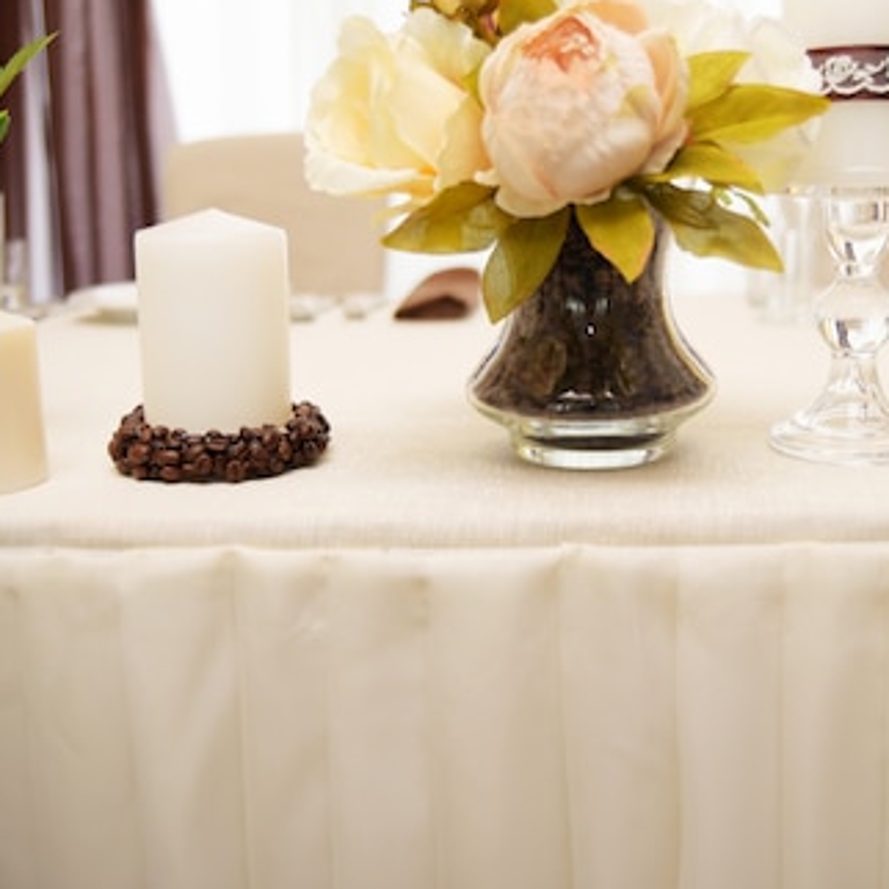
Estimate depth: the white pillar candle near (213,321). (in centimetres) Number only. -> 61
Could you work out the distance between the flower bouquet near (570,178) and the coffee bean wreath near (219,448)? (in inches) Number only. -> 9
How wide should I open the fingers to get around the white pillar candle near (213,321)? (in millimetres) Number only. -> 72
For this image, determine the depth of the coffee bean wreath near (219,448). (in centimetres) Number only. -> 61
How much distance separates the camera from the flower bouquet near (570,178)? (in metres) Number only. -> 0.54
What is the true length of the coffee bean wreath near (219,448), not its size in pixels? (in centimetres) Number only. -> 11
